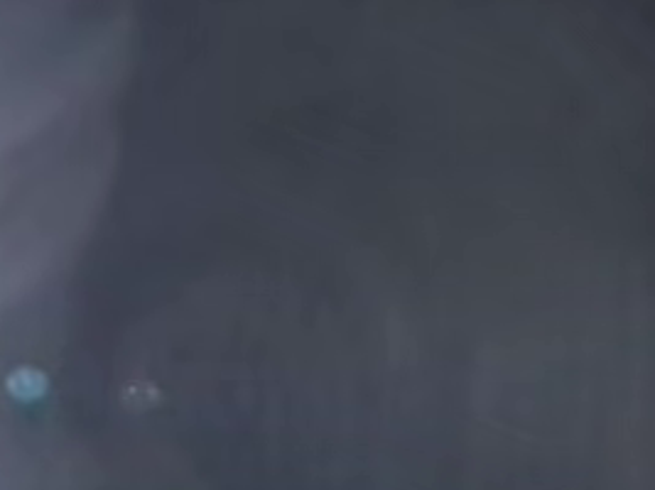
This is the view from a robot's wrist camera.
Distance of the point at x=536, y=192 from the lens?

Looks like 0.09m.

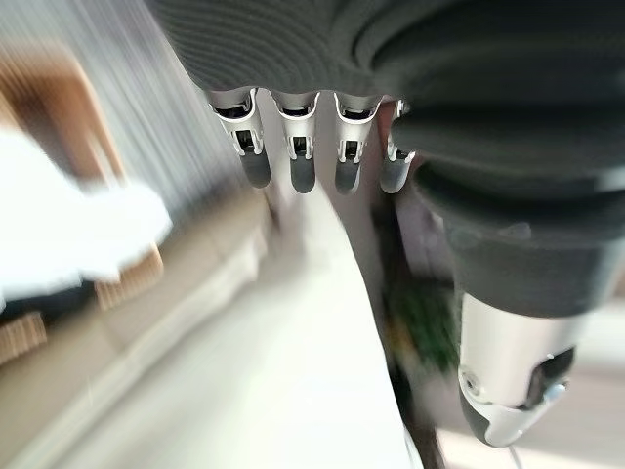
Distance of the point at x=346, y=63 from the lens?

Looks like 0.06m.

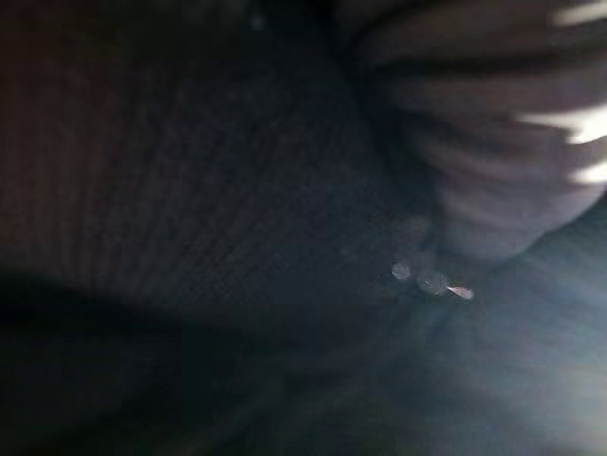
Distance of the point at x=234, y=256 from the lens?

Looks like 0.07m.

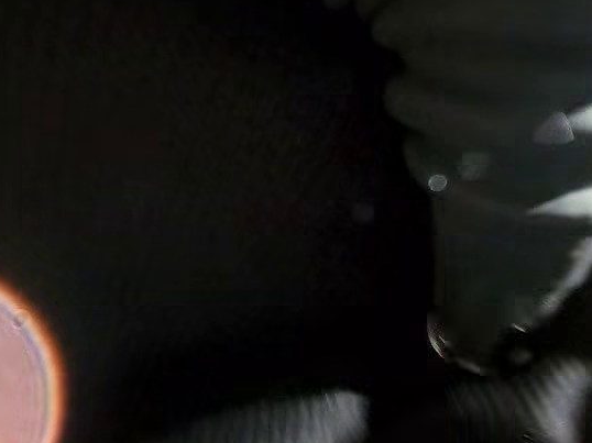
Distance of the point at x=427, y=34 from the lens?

Looks like 0.07m.

